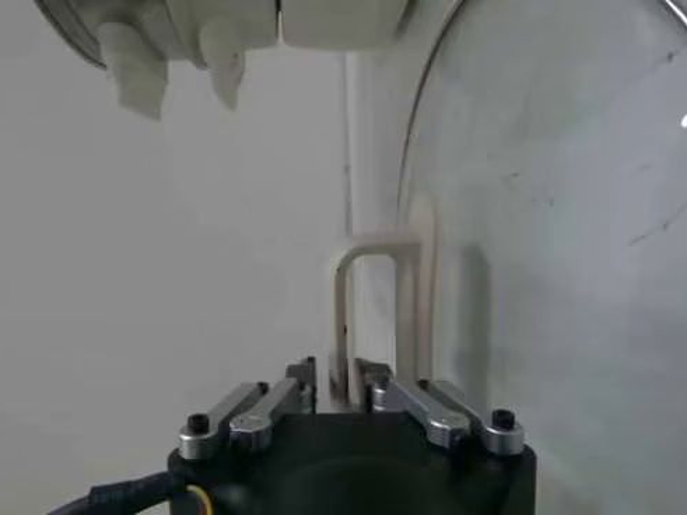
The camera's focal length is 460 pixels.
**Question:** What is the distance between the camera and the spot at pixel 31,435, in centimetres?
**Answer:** 62.3 centimetres

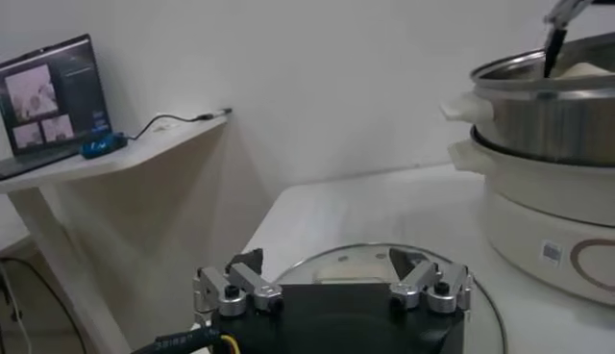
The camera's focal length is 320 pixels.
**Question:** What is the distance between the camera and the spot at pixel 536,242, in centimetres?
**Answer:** 31.6 centimetres

